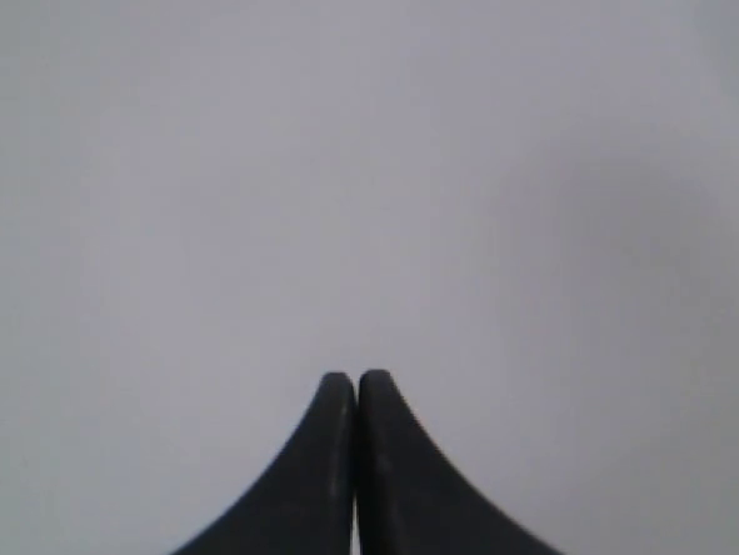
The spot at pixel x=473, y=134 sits 23.4 inches from the camera.
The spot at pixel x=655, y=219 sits 22.9 inches from the camera.
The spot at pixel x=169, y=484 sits 25.3 inches from the camera.
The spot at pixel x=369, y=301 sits 24.2 inches from the camera.
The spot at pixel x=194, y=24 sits 24.4 inches from the camera.
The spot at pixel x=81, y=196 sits 25.1 inches from the camera.
